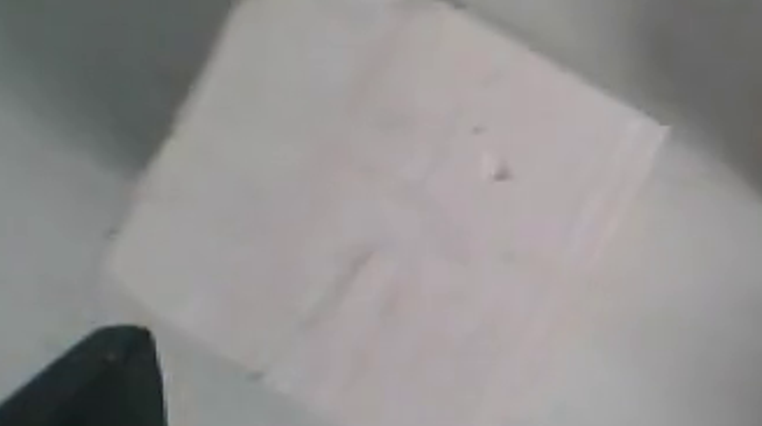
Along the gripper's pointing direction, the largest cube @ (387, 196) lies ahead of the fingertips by 9cm.
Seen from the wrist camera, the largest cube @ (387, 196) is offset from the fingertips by 2cm to the left.
